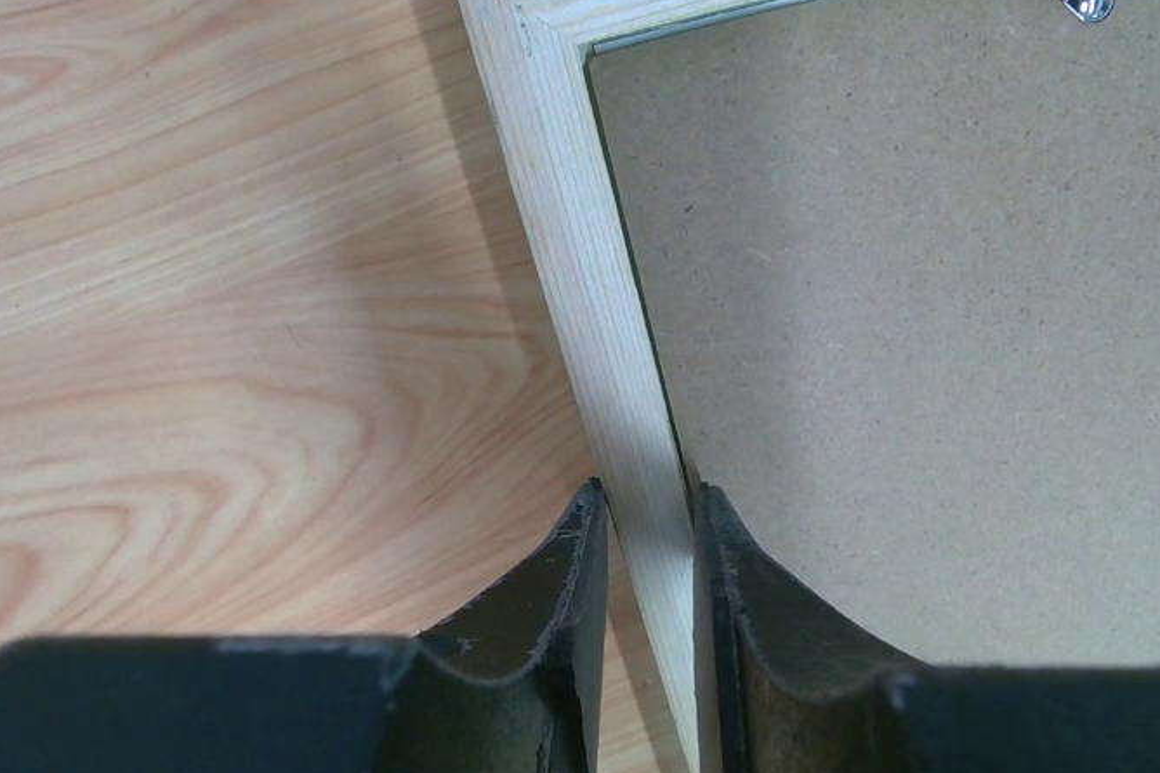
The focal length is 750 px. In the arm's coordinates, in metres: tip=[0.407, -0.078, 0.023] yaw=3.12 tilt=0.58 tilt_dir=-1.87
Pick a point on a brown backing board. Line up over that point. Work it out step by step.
Brown backing board: pixel (1001, 223)
Where the gripper would land: (650, 495)
Offset right in the picture ≈ 0.068 m
Offset up in the picture ≈ 0.053 m
Picture right, in the arm's axes = (cos(yaw), sin(yaw)) = (cos(3.12), sin(3.12)) = (-1.000, 0.022)
Picture up, in the arm's axes = (-sin(yaw), cos(yaw)) = (-0.022, -1.000)
Move = offset right × picture right + offset up × picture up = 0.068 × (-1.000, 0.022) + 0.053 × (-0.022, -1.000) = (-0.069, -0.052) m
Target = tip + move = (0.407, -0.078) + (-0.069, -0.052) = (0.338, -0.130) m
Distance to move = √((-0.069)² + (-0.052)²) = 0.086 m
Lined up already (within 0.02 m)? 0.086 ≥ 0.02, so no
